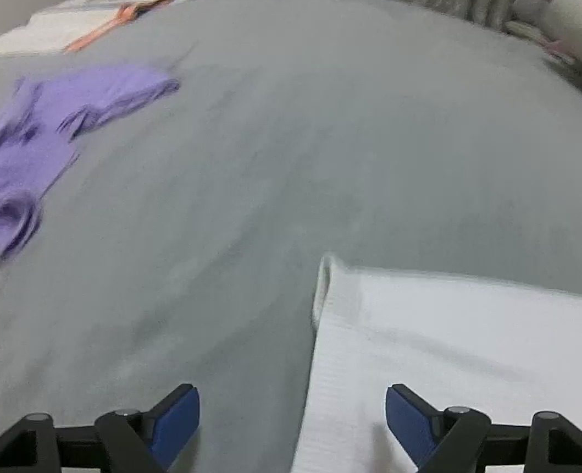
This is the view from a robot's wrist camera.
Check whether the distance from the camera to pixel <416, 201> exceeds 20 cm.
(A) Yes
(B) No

A

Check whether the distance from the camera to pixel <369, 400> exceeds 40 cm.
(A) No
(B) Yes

A

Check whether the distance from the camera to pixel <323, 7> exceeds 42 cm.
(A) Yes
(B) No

A

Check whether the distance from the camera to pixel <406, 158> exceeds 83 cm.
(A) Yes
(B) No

B

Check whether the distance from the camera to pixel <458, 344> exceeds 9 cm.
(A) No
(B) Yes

B

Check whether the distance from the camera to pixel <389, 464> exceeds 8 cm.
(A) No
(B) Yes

B

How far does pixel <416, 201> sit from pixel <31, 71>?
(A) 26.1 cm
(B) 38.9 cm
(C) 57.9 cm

C

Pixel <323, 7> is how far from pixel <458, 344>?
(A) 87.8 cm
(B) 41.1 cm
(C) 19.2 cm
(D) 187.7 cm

A

